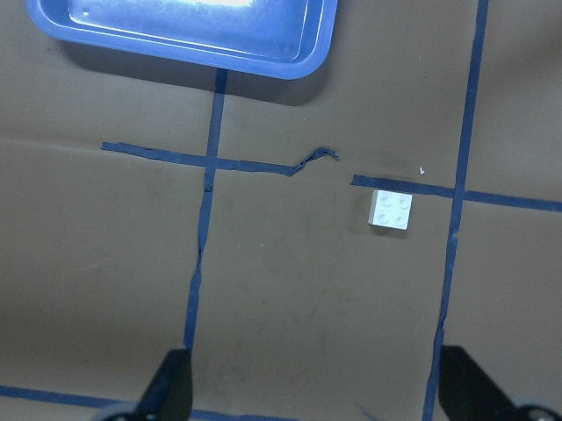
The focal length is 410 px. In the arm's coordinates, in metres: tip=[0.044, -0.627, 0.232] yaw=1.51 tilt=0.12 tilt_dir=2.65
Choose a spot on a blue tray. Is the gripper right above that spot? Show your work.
Blue tray: at (277, 39)
Spot straight below the gripper: (285, 275)
Offset right in the picture ≈ -0.003 m
Offset up in the picture ≈ 0.223 m
Picture right, in the arm's axes = (cos(yaw), sin(yaw)) = (cos(1.51), sin(1.51)) = (0.061, 0.998)
Picture up, in the arm's axes = (-sin(yaw), cos(yaw)) = (-0.998, 0.061)
Move = offset right * picture right + offset up * picture up = -0.003 * (0.061, 0.998) + 0.223 * (-0.998, 0.061) = (-0.223, 0.011) m
Goal = tip + move = (0.044, -0.627) + (-0.223, 0.011) = (-0.179, -0.616) m
Length of the move = sqrt((-0.223)^2 + 0.011^2) = 0.223 m
Lined up (within 0.02 m)? 0.223 >= 0.02, so no
